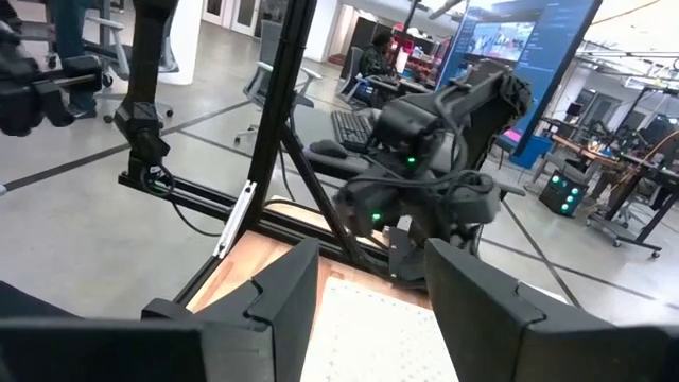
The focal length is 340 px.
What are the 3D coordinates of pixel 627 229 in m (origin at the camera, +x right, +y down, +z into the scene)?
(3.967, 0.517, 4.708)

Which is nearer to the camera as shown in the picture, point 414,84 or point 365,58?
point 414,84

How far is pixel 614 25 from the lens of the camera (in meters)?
5.06

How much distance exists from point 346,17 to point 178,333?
6245 mm

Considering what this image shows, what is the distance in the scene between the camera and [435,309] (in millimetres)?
96

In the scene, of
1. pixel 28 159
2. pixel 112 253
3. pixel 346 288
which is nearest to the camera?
pixel 346 288

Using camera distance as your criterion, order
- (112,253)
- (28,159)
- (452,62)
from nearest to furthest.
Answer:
(452,62)
(112,253)
(28,159)

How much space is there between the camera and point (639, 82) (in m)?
4.97

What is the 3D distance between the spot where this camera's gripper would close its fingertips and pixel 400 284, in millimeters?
612

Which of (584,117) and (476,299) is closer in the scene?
(476,299)

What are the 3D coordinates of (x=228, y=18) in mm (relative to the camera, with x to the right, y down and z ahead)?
(-1992, -3117, 6159)

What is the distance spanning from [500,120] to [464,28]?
0.98 metres

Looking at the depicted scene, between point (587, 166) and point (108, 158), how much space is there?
239.34 inches

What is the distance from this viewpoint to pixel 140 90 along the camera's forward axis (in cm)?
63.9

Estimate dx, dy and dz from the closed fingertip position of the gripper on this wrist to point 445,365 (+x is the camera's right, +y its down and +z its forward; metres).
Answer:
(0.104, 0.170, 0.265)

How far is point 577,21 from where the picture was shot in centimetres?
77.7

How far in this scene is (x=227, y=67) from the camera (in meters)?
5.55

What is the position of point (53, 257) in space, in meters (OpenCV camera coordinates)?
(-1.322, 0.301, 1.581)

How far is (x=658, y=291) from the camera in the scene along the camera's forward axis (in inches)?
135.07

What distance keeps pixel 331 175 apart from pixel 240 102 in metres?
3.98

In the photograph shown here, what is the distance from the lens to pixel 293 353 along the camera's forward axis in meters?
0.08

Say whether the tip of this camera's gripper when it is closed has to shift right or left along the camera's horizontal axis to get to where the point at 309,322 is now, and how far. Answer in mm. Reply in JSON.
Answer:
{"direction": "left", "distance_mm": 19}

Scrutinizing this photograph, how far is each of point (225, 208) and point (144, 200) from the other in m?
1.77

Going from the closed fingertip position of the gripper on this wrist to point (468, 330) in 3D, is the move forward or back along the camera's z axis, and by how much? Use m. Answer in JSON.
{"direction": "back", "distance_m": 0.032}

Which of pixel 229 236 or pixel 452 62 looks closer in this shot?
pixel 229 236

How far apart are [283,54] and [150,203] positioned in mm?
1964

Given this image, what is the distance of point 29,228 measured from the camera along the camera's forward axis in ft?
5.54
